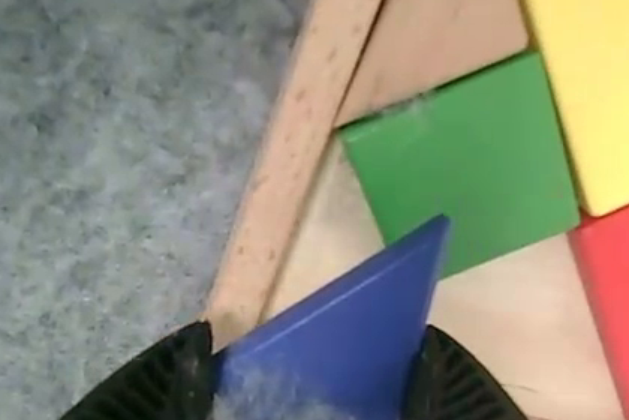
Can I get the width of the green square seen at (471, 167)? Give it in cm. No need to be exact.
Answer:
Looks like 4 centimeters.
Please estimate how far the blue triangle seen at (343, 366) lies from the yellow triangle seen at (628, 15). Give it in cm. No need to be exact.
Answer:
I get 8 centimeters.
